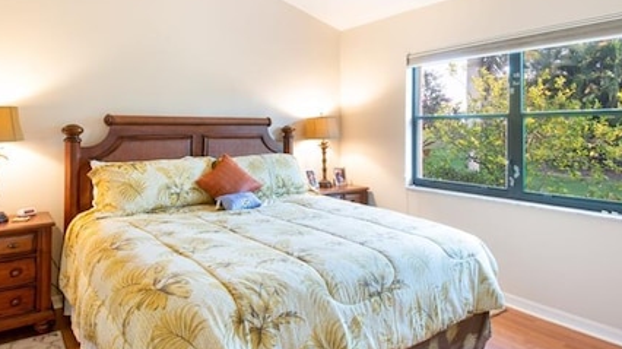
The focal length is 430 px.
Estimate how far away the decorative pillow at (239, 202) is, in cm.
291.8
